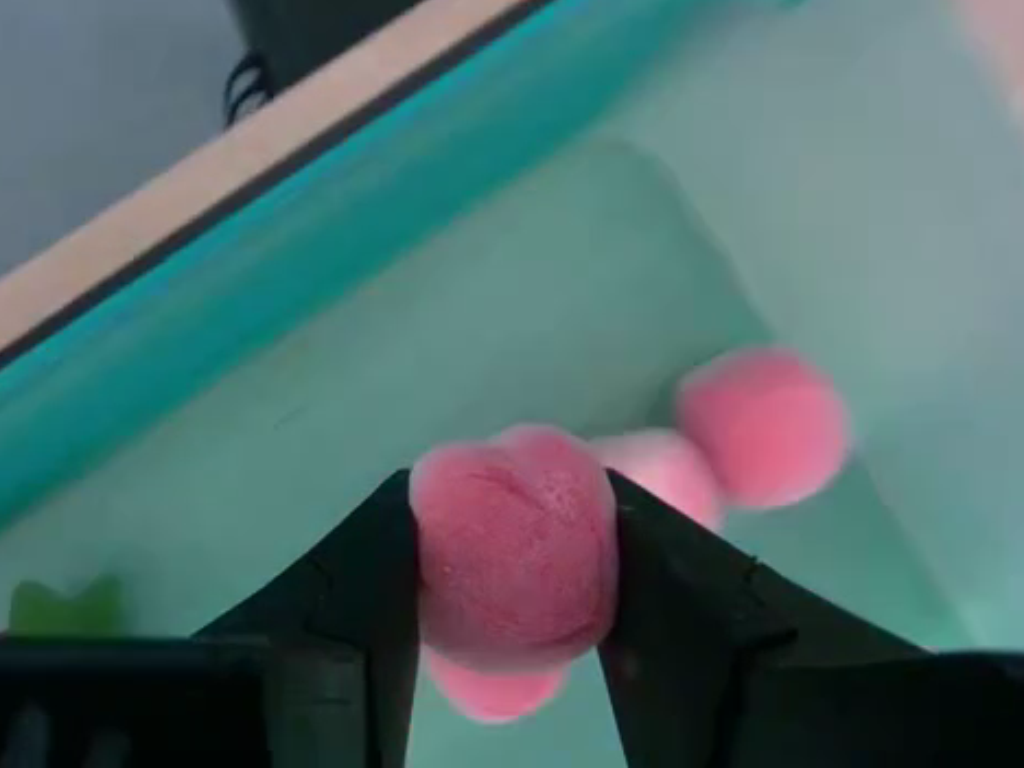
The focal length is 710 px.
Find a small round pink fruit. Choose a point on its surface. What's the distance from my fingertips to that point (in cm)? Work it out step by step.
Where the fingertips would meet: pixel (485, 506), depth: about 11.0 cm
Small round pink fruit: pixel (760, 410), depth: about 13.5 cm
Forward = object depth - fingertip depth = 13.5 - 11.0 = 2.5 cm
Right of the fingertips: about 5.5 cm
Down from the fingertips: about -1.4 cm
Straight-line distance = sqrt(forward^2 + right^2 + down^2) = sqrt(2.5^2 + 5.5^2 + (-1.4)^2) = 6.2 cm
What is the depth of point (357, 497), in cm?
15.1
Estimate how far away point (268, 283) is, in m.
0.13
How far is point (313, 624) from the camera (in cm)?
6.1
